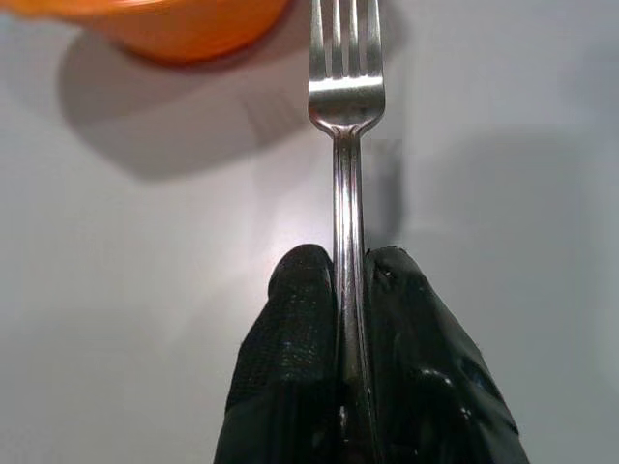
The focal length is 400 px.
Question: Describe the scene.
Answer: Two black gripper fingers hold a shiny metal fork by its handle, with the tines pointing away. Below is a smooth, pale grey surface with soft shadows and reflections. Part of a round orange object, probably a bowl, shows at the top left.

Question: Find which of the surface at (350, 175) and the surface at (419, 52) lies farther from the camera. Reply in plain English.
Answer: The more distant is the surface at (419, 52).

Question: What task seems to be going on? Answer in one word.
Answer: Grasping

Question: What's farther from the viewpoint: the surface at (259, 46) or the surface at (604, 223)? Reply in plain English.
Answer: The surface at (259, 46) is further.

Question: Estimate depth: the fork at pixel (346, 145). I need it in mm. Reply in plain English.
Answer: Approximately 107 mm.

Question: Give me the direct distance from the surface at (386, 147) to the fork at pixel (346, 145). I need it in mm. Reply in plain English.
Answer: Just about 61 mm.

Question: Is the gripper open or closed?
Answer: It is closed around the handle of a fork.

